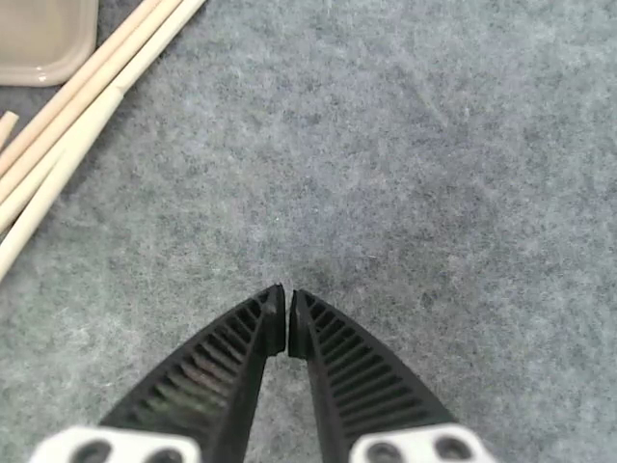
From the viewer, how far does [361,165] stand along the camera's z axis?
17.0cm

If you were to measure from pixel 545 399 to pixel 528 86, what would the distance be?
0.125 meters

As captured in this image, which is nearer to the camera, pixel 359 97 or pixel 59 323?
pixel 59 323

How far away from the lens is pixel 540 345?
159 millimetres

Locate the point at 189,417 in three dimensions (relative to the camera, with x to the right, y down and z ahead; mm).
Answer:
(-24, 35, 82)

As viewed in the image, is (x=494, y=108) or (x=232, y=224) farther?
(x=494, y=108)

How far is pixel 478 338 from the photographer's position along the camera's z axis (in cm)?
15.7

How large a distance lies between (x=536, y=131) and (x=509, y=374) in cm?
9.8

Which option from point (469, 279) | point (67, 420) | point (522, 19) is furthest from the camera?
point (522, 19)

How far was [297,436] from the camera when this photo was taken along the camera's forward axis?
144mm

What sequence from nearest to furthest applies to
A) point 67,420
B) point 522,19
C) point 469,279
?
point 67,420 < point 469,279 < point 522,19

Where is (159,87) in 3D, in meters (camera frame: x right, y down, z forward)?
(-0.062, -0.057, 0.171)

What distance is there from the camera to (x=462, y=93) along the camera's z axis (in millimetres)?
181

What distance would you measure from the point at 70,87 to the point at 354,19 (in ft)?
0.381

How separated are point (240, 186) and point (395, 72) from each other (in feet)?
0.264

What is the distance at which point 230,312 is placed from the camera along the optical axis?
0.379 feet

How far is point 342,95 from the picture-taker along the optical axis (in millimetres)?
177

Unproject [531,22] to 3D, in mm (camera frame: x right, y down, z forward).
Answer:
(95, -93, 193)

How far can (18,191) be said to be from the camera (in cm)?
15.1

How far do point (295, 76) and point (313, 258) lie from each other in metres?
0.075

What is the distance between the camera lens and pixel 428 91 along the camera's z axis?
0.591 feet

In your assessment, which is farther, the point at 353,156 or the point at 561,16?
the point at 561,16

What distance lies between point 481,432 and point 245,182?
0.400 ft
